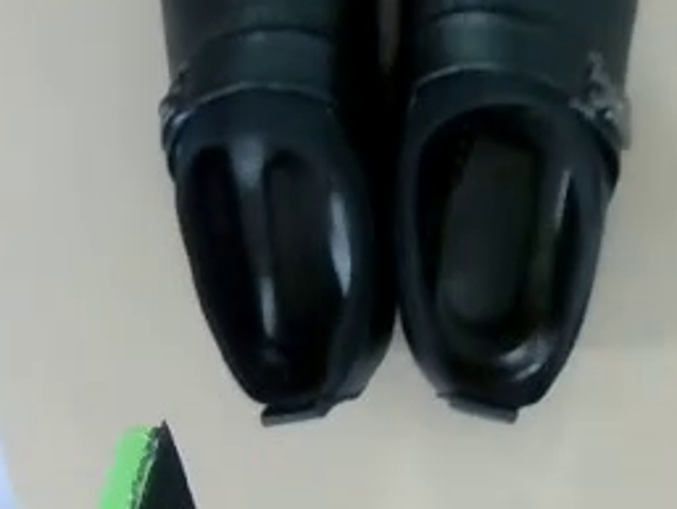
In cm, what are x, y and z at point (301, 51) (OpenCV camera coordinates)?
(-1.2, -6.5, 30.0)

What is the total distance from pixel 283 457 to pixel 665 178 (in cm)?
21.8

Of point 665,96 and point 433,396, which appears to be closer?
point 665,96

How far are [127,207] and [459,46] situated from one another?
192mm

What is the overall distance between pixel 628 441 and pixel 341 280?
0.608 ft

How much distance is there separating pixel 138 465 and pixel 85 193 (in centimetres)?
31.3

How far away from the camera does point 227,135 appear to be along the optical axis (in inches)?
11.74

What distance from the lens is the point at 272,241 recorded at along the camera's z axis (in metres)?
0.315

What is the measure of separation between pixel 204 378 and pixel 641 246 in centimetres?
20.6

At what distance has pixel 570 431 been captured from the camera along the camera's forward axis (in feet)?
1.396

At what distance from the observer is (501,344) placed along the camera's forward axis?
1.049 feet

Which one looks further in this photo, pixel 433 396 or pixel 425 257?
pixel 433 396

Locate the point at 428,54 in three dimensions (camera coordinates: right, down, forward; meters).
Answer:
(0.029, -0.063, 0.296)

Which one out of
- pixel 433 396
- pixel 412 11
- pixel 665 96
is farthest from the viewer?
pixel 433 396

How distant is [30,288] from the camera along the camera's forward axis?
0.444m

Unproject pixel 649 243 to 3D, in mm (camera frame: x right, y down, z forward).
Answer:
(132, -3, 392)

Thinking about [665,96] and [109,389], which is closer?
[665,96]

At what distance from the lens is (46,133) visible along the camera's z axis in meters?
0.416

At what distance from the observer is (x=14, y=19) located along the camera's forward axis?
400 mm

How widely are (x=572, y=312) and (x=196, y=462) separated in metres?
0.221

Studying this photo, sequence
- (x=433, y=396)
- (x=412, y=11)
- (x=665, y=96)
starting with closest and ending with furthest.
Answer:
1. (x=412, y=11)
2. (x=665, y=96)
3. (x=433, y=396)

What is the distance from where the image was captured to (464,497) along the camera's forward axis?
1.459 feet

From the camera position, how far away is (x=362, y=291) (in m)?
0.323
